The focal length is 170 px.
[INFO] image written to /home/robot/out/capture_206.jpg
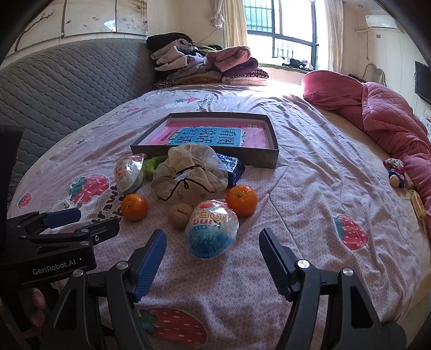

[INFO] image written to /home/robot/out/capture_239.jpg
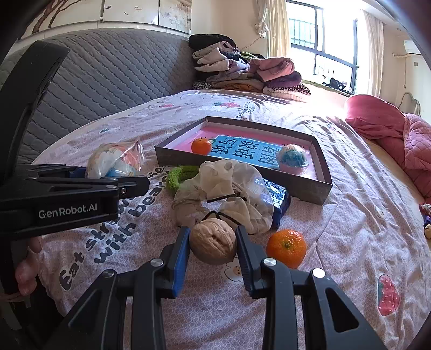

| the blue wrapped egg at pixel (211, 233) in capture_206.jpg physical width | 4.8 centimetres |
